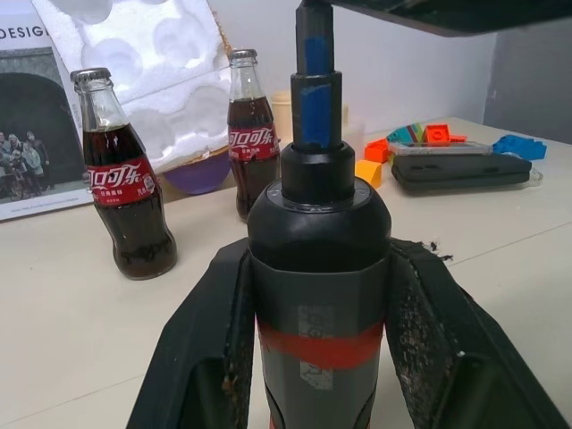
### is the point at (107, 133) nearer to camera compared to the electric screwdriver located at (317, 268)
No.

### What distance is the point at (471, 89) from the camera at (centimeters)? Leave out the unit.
75.6

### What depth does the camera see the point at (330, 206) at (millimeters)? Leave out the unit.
76

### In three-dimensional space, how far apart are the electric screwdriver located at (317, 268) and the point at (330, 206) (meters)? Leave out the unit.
0.014

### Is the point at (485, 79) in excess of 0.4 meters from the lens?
Yes.

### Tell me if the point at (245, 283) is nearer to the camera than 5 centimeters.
No.

